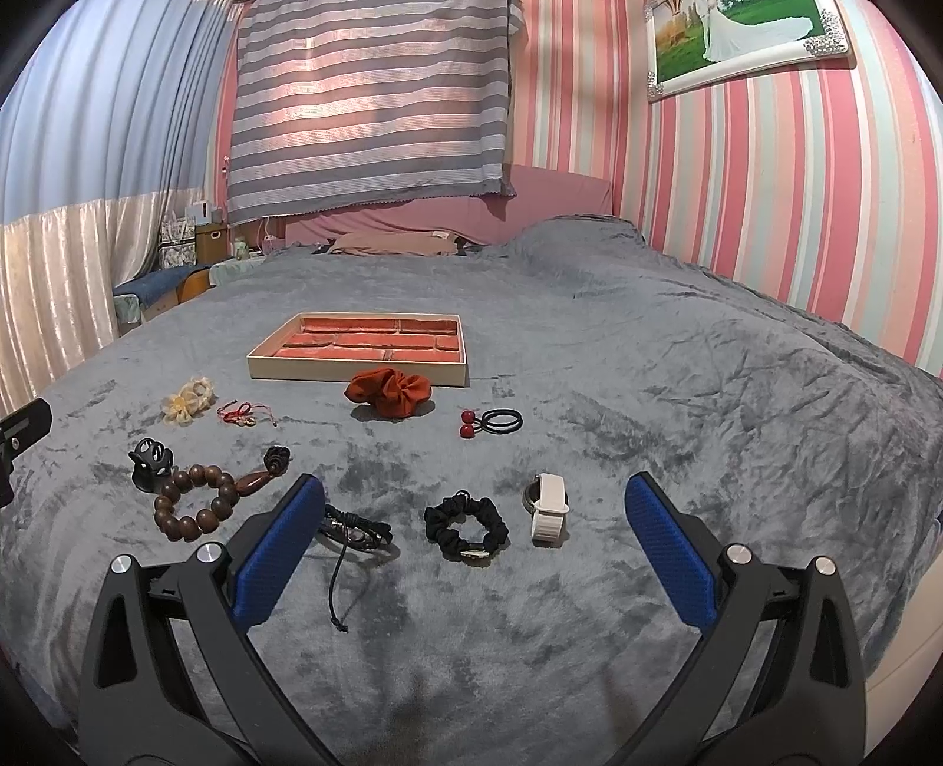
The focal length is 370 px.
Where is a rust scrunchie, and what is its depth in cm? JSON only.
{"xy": [389, 392], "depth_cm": 40.0}
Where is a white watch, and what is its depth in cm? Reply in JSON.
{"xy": [549, 507], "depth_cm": 27.4}
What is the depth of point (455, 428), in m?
0.421
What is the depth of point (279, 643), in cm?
16.4
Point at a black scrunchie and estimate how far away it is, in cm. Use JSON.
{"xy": [466, 528], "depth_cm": 28.7}
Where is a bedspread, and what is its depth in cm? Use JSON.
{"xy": [708, 413], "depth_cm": 42.2}
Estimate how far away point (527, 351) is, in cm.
66.0
